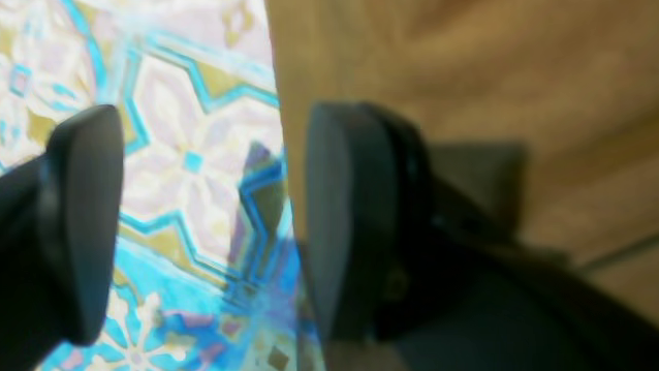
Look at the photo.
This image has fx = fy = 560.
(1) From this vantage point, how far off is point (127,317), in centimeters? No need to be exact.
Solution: Point (127,317) is at a depth of 24 centimeters.
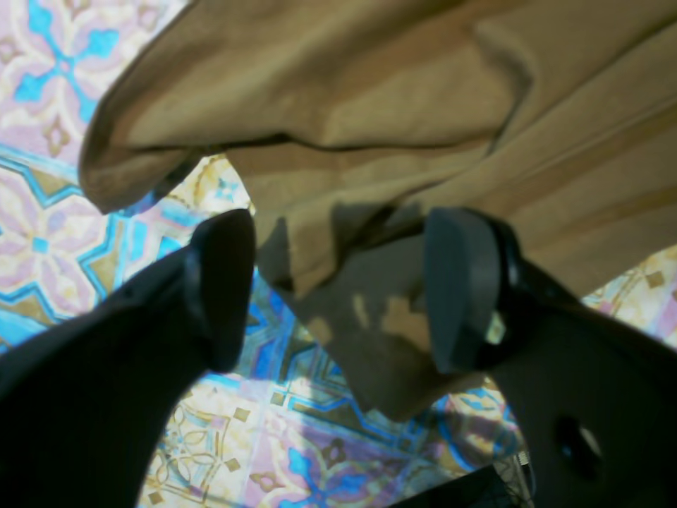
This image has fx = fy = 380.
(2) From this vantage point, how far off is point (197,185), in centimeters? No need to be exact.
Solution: Point (197,185) is at a depth of 19 centimeters.
